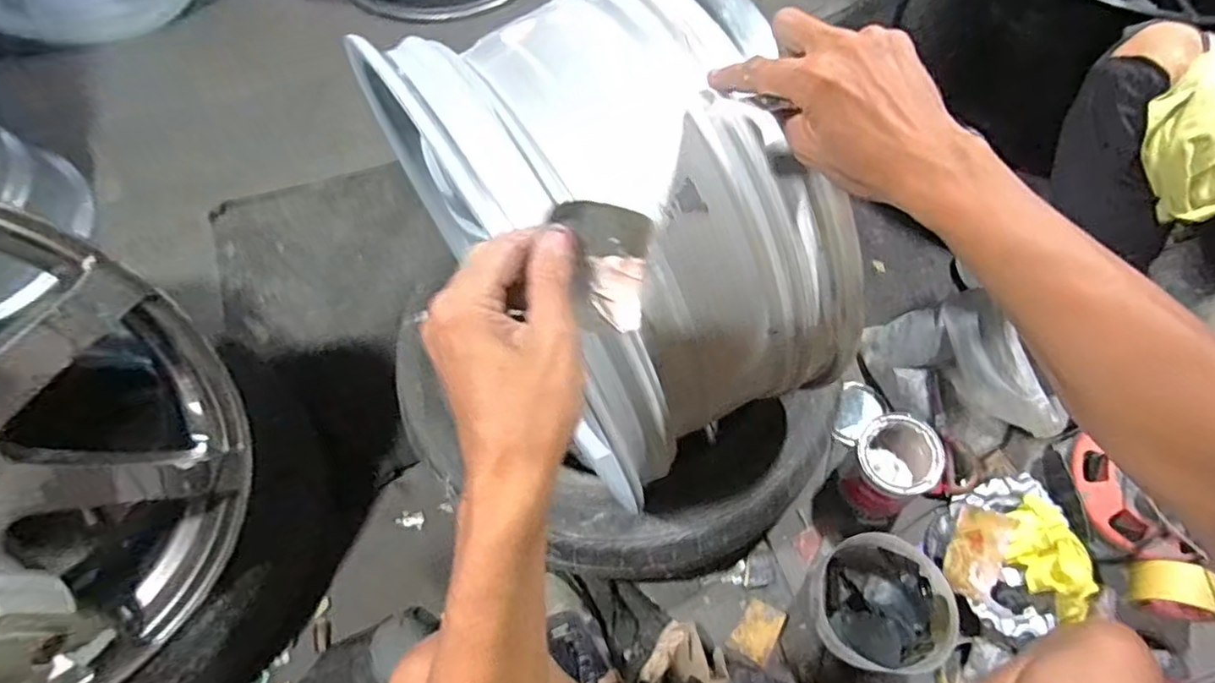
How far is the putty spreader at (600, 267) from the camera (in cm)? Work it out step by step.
Edges: (616, 205), (616, 331)
Physical size ≈ 6.8 cm
Apparent size = 331 - 205 = 126 px
Focal length ≈ 650 px
Depth = focal length · physical size / apparent size = 650 · 6.8 / 126 = 35.1 cm
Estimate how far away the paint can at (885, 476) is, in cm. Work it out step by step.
Edges: (845, 502), (937, 433)
Physical size ≈ 15.2 cm
Apparent size = √((937 - 845)² + (502 - 433)²) = 115 px
Depth = focal length · physical size / apparent size = 650 · 15.2 / 115 = 85.9 cm
